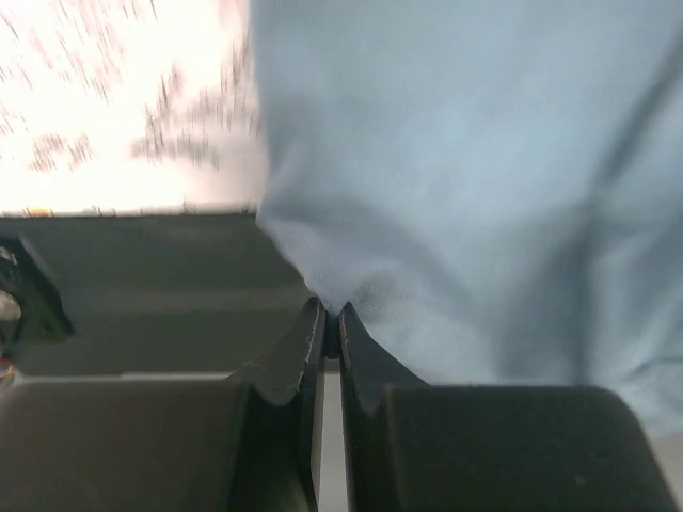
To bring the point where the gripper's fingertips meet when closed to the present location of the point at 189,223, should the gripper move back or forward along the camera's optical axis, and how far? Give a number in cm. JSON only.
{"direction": "forward", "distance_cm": 3.4}

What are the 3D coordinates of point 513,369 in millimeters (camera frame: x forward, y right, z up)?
(198, 86, -52)

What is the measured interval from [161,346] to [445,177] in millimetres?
184

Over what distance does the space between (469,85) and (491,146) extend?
2.6 cm

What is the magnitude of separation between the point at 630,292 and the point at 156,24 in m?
0.203

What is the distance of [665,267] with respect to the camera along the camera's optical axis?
16.3 cm

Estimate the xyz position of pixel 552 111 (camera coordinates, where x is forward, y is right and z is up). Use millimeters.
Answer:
(148, 78, 53)

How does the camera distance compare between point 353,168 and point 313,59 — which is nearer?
point 313,59

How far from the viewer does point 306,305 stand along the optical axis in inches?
5.52

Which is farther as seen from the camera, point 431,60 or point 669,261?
point 669,261

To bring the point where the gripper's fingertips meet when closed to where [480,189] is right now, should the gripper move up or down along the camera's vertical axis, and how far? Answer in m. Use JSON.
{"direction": "up", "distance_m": 0.046}

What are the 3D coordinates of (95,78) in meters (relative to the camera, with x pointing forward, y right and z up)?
(0.142, -0.082, 0.062)

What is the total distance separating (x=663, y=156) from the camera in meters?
0.151

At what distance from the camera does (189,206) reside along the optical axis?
6.98 inches

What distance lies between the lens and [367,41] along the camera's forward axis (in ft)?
0.435

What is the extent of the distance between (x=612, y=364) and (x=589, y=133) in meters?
0.106

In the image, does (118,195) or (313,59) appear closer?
(313,59)

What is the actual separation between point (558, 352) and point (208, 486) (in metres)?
0.194

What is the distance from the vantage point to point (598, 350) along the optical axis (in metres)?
0.185

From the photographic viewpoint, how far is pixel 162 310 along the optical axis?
8.74 inches

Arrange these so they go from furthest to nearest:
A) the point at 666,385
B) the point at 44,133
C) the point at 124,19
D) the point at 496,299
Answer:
the point at 666,385 > the point at 496,299 > the point at 44,133 > the point at 124,19

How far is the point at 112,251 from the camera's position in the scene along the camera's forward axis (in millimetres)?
194

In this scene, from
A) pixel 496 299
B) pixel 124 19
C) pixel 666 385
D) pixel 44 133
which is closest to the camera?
pixel 124 19

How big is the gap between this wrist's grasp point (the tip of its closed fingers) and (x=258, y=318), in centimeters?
8.7

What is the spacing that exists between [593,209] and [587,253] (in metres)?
0.018

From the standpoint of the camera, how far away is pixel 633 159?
6.06 inches

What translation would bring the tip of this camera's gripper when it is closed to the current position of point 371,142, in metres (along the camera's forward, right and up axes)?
(0.005, 0.016, 0.061)
